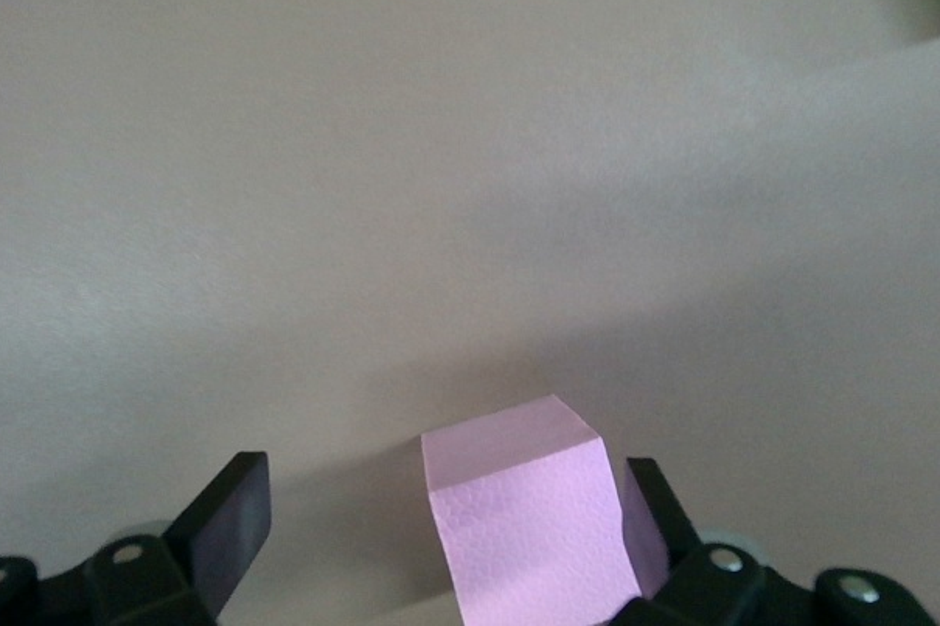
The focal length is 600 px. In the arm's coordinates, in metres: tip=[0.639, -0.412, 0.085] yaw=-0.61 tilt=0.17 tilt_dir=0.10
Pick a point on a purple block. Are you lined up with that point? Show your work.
Purple block: pixel (522, 497)
Spot straight below the gripper: (434, 415)
Error right in the image ~ 0.026 m
Error up in the image ~ -0.014 m
Image right, in the arm's axes = (cos(yaw), sin(yaw)) = (cos(-0.61), sin(-0.61)) = (0.820, -0.573)
Image up, in the arm's axes = (-sin(yaw), cos(yaw)) = (0.573, 0.820)
Move = error right * image right + error up * image up = 0.026 * (0.820, -0.573) + (-0.014) * (0.573, 0.820) = (0.013, -0.026) m
Goal = tip + move = (0.639, -0.412) + (0.013, -0.026) = (0.652, -0.438) m
Length of the move = sqrt(0.013**2 + (-0.026)**2) = 0.029 m
Lined up (within 0.02 m)? 0.029 >= 0.02, so no
